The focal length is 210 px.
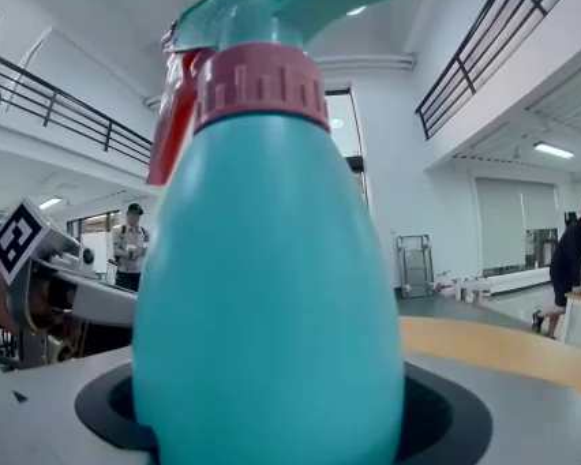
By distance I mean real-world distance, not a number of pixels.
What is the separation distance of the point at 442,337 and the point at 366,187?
12.200 ft

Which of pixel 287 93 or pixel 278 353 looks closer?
pixel 278 353

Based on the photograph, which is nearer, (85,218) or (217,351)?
(217,351)

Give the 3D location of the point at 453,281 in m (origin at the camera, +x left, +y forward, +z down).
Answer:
(-2.931, 3.132, 0.826)

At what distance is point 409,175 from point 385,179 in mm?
476

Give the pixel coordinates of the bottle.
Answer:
(266, 310)

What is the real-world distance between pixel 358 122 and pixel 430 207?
2.11 metres

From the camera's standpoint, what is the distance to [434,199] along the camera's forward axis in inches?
133.05

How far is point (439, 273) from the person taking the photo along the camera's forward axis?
3.26 m

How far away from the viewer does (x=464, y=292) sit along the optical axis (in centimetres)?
292.0

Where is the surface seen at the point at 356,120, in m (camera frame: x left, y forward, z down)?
(-1.321, 3.790, -2.219)

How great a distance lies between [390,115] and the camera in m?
3.55

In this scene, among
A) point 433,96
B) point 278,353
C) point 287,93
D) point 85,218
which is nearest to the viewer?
point 278,353

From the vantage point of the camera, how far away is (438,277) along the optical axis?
10.686 ft

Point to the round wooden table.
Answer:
[555, 371]

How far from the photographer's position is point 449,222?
331.5 centimetres

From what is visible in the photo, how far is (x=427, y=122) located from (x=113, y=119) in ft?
19.23

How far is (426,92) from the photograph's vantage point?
312.9 cm

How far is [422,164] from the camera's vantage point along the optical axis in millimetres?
3429
